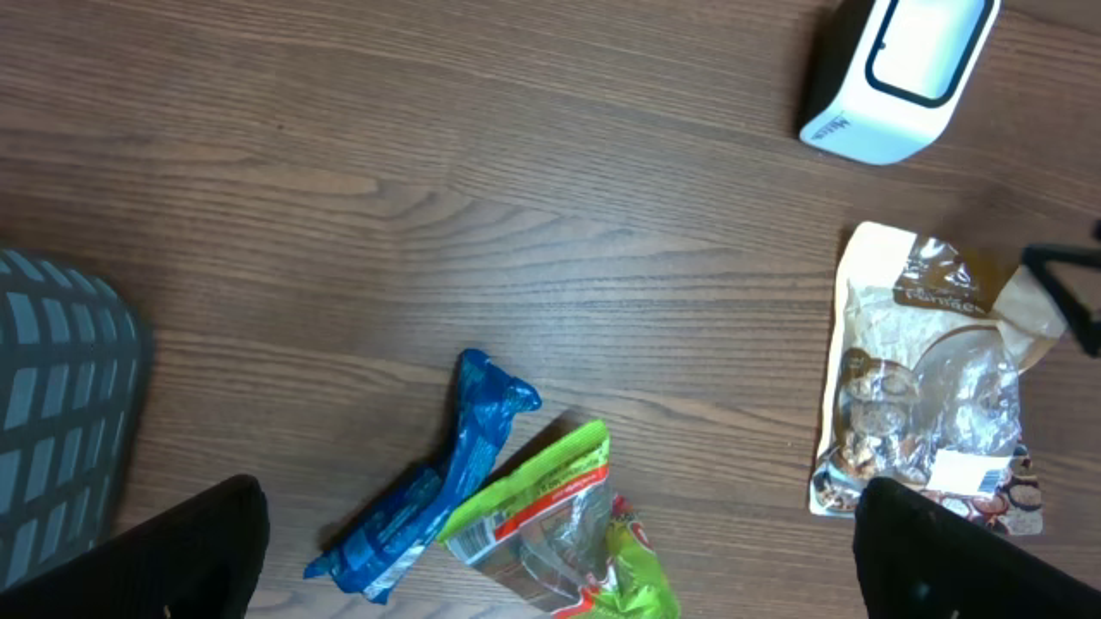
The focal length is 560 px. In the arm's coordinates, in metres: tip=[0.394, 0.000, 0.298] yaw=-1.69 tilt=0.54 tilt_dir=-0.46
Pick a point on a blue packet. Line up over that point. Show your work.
Blue packet: pixel (369, 559)
Where the gripper would land: (470, 382)
Gap right in the image ≈ -0.062 m
Gap up in the image ≈ -0.108 m
Image right, in the arm's axes = (cos(yaw), sin(yaw)) = (cos(-1.69), sin(-1.69)) = (-0.119, -0.993)
Image up, in the arm's axes = (-sin(yaw), cos(yaw)) = (0.993, -0.119)
Move = gap right · image right + gap up · image up = -0.062 · (-0.119, -0.993) + (-0.108) · (0.993, -0.119) = (-0.100, 0.074) m
Goal = tip + move = (0.394, 0.000) + (-0.100, 0.074) = (0.294, 0.074) m
Length of the move = √((-0.100)² + 0.074²) = 0.124 m
Lined up already (within 0.02 m)? 0.124 ≥ 0.02, so no
